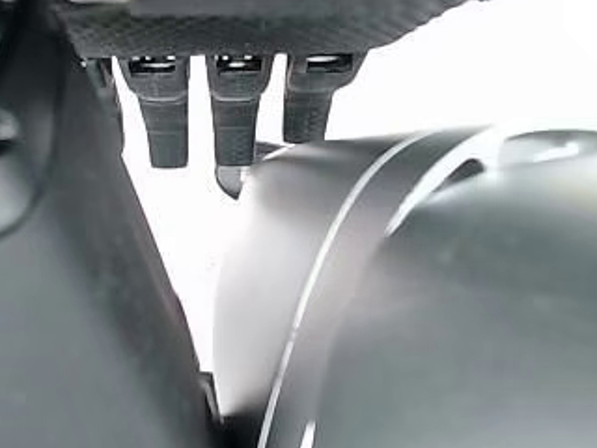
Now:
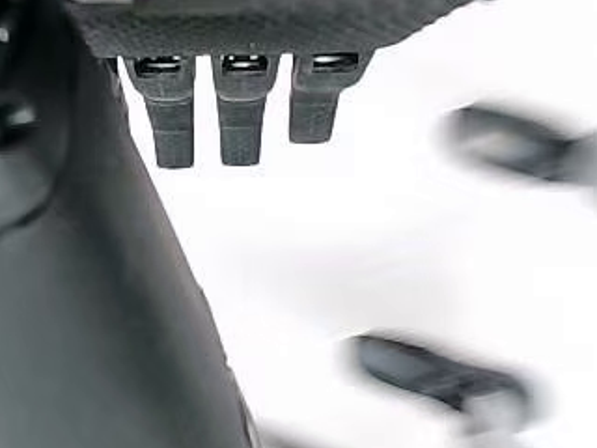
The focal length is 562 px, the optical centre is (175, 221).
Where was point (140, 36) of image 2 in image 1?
on the gripper
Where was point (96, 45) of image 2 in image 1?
on the gripper
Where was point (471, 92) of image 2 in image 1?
hidden
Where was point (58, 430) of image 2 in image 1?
moved
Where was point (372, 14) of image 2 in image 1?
on the gripper
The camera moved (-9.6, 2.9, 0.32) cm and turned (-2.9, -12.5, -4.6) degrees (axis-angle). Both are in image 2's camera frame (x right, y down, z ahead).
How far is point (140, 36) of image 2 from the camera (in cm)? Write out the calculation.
In image 1: it moves with the camera, so can't triangulate
Depth by eye ~ 7.8 cm
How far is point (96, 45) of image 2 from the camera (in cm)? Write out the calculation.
In image 1: it moves with the camera, so can't triangulate
Depth by eye ~ 8.1 cm
